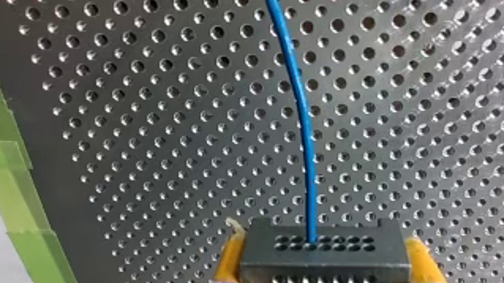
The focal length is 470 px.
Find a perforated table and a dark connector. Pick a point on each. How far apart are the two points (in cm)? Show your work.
Perforated table: at (471, 97), depth ≈ 34.0 cm
Dark connector: at (323, 255), depth ≈ 11.8 cm
Gap across the image ≈ 13.3 cm
Depth gap = 34.0 − 11.8 = 22.2 cm
Total distance = √(gap across the image² + depth gap²) = √(13.3² + 22.2²) = 25.9 cm
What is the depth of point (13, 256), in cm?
44.1
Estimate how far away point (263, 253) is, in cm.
11.8
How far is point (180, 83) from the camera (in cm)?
33.9
